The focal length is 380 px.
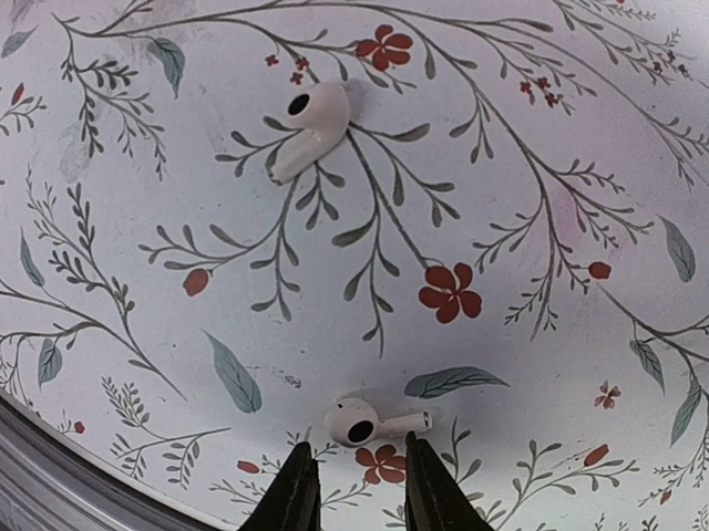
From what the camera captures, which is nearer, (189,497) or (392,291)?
(392,291)

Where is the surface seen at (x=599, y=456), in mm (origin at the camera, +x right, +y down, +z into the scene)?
(90, 71, 107)

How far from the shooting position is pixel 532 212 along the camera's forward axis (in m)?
0.10

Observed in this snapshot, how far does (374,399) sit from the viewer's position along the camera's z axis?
11.1 centimetres

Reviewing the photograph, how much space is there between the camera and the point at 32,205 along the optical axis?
0.383ft

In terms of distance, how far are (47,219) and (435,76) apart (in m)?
0.15

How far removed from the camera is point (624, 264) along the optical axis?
9.8cm

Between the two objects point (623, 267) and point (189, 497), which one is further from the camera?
point (189, 497)

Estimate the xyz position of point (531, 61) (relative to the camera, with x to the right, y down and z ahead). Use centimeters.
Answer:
(5.2, -6.0, 9.3)

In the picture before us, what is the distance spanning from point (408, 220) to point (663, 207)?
8.6 centimetres

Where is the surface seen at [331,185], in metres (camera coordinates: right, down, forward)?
(-0.007, -0.022, 0.104)

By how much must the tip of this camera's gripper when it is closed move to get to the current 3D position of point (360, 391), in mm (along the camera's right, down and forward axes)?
(0, -13, 18)

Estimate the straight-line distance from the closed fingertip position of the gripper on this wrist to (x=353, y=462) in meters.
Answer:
0.03

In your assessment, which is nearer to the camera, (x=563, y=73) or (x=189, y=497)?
(x=563, y=73)

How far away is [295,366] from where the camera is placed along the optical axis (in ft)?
0.37

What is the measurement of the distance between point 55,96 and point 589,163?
19.6 cm

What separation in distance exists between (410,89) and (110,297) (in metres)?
0.12

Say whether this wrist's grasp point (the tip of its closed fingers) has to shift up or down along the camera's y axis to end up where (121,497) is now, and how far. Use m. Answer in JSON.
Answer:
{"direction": "down", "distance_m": 0.067}

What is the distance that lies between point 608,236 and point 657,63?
0.214 ft

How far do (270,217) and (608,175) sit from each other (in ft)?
0.34

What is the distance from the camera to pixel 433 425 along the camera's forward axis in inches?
4.37

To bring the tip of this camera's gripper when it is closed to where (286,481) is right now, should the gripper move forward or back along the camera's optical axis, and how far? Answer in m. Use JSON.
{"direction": "back", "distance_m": 0.022}

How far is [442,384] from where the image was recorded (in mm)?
109

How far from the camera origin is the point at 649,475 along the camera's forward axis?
0.348ft

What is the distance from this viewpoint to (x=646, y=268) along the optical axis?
0.10 metres
